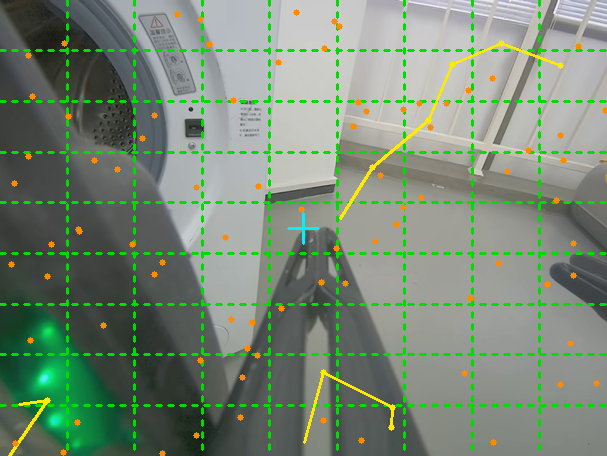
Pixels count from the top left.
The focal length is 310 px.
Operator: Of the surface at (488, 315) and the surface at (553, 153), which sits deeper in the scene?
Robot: the surface at (553, 153)
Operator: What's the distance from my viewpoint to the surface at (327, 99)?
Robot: approx. 115.8 cm
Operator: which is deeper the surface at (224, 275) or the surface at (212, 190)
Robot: the surface at (224, 275)
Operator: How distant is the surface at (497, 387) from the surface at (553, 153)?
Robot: approx. 147.7 cm
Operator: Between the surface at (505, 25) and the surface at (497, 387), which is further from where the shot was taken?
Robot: the surface at (505, 25)
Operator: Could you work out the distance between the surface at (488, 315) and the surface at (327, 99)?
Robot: approx. 91.0 cm
